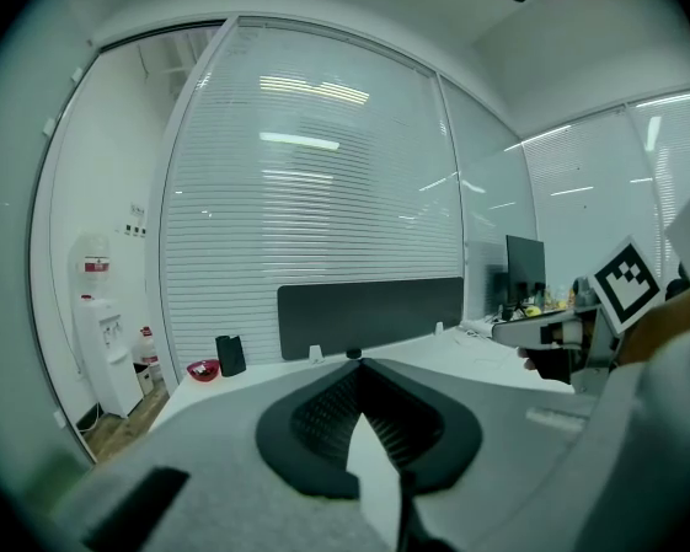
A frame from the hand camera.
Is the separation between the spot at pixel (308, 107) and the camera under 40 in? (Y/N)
Y

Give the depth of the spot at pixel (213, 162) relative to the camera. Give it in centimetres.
About 45.8 cm

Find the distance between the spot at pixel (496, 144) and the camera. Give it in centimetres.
About 93.9 cm

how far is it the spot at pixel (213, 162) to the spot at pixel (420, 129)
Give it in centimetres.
About 87.2 cm

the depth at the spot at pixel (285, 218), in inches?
About 21.5 in

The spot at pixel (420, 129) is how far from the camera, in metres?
About 0.698 m

